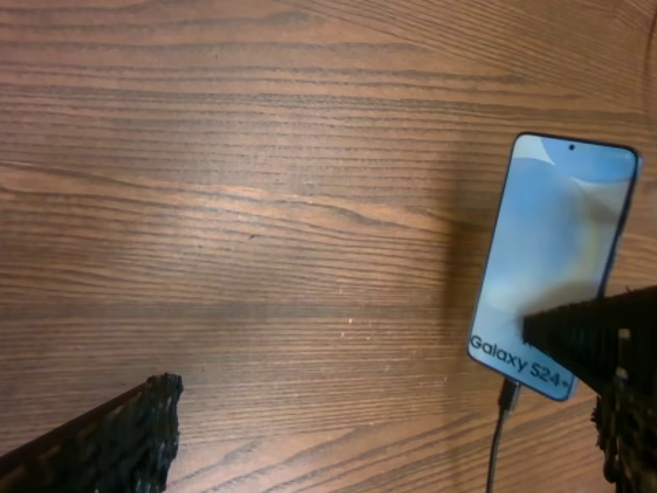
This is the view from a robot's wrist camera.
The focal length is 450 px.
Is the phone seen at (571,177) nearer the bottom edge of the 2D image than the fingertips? no
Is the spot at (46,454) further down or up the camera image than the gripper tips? down
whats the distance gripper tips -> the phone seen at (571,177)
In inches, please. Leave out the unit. 8.5
